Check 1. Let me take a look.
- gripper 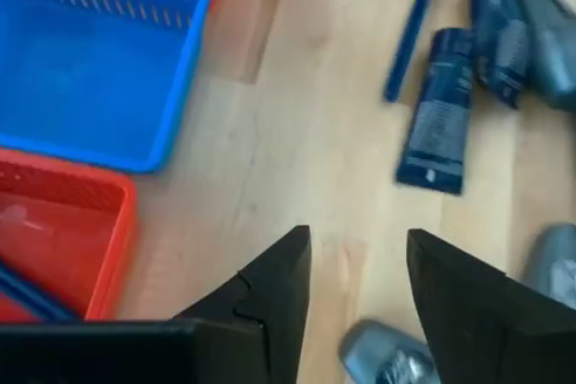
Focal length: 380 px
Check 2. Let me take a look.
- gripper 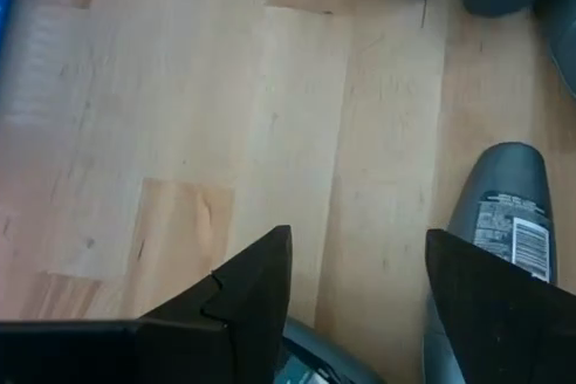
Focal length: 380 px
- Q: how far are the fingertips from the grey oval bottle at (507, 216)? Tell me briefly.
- Approximately 70 millimetres.
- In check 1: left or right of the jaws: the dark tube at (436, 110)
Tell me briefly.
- From what I can see, right.
